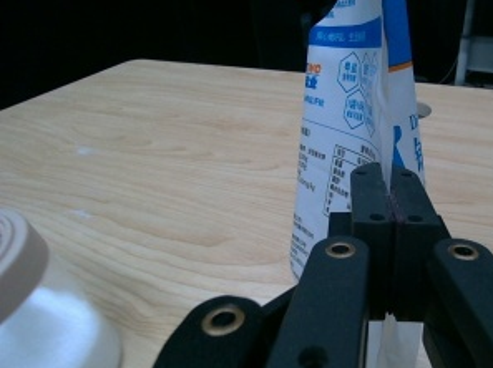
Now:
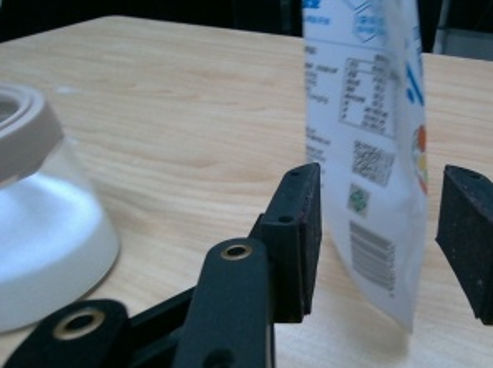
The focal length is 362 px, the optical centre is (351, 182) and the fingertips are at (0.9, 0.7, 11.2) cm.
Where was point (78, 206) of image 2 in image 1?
[75, 324]
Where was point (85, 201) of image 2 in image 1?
[83, 314]
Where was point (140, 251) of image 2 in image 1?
[142, 361]
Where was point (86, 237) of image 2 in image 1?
[80, 365]
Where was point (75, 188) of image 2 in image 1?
[73, 298]
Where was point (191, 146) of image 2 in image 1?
[202, 219]
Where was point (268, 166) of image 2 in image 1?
[279, 243]
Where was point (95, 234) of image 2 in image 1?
[90, 359]
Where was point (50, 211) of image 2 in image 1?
[45, 337]
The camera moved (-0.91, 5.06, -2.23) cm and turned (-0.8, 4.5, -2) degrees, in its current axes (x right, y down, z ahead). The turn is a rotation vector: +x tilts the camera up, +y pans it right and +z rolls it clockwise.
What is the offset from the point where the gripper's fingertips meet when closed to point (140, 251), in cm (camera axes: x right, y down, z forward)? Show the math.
In image 1: (142, 361)
Lens distortion: small
Corrected for the turn = (142, 361) rotated by (0.8, -4.5, 2) degrees = (97, 356)
Parallax in y = 356 - 251 = 105 px
Pixels from centre = 356 - 182 = 174 px
Depth = (focal length * move down - pixels from centre * move ahead) / parallax = (362 * 5.06 - 174 * (-2.23)) / 105 = (1831.72 - (-388.02)) / 105 = 2219.74 / 105 = 21.1 cm
Right of the camera = (x - centre x) * depth / focal length = (140 - 351) * 21.1 / 362 = -12.3 cm
Down from the camera = (y - centre y) * depth / focal length = (251 - 182) * 21.1 / 362 = 4.0 cm
From the fingertips = (right, down, depth) - fingertips = (-12.3, 4.0, 21.1) - (0.9, 0.7, 11.2) = (-13.2, 3.3, 9.9) cm
If I closed now, would that point be between the fingertips? no
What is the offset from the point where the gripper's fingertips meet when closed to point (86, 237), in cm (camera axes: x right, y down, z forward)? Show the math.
In image 1: (80, 365)
Lens distortion: small
Corrected for the turn = (80, 365) rotated by (0.8, -4.5, 2) degrees = (28, 360)
Parallax in y = 360 - 237 = 123 px
Pixels from centre = 360 - 182 = 178 px
Depth = (focal length * move down - pixels from centre * move ahead) / parallax = (362 * 5.06 - 178 * (-2.23)) / 123 = (1831.72 - (-396.94)) / 123 = 2228.66 / 123 = 18.1 cm
Right of the camera: about -13.4 cm
Down from the camera: about 2.8 cm
From the fingertips = (right, down, depth) - fingertips = (-13.4, 2.8, 18.1) - (0.9, 0.7, 11.2) = (-14.3, 2.1, 6.9) cm
If I closed now, would that point be between the fingertips? no
